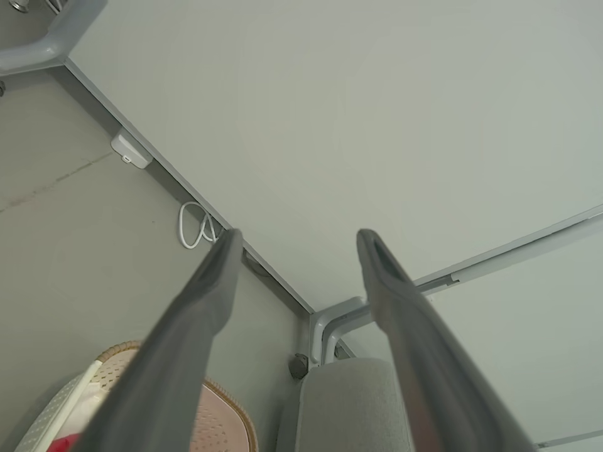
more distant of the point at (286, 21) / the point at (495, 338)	the point at (495, 338)
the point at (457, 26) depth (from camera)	0.52 meters
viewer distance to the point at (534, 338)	0.95 meters
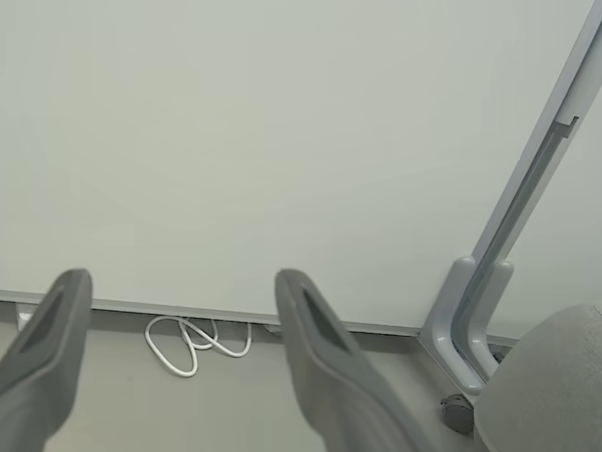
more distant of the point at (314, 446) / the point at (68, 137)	the point at (314, 446)
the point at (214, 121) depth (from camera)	0.70 meters
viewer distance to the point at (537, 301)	1.05 meters
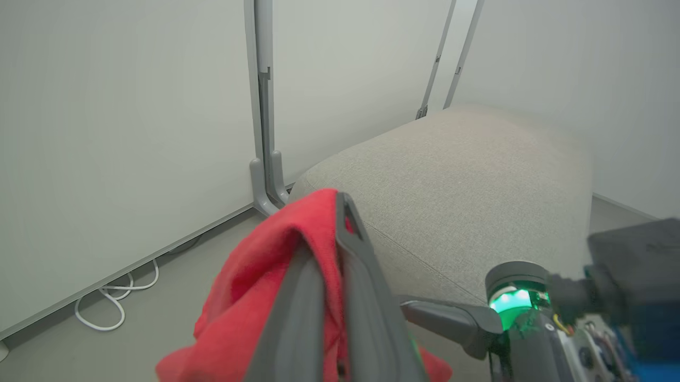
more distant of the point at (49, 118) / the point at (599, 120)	the point at (599, 120)
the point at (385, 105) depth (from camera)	1.25 meters
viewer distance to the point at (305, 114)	0.89 meters
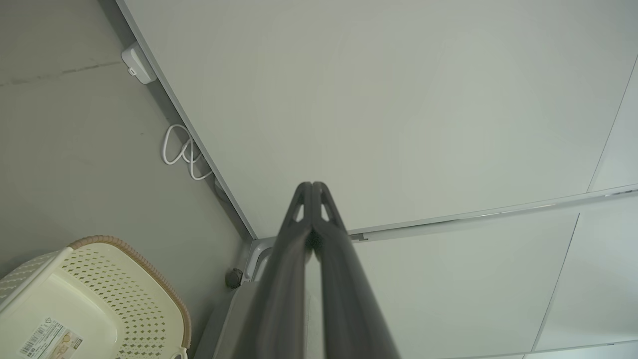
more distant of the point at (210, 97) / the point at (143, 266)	the point at (210, 97)
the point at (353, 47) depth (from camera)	0.59 meters
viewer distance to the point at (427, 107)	0.66 meters
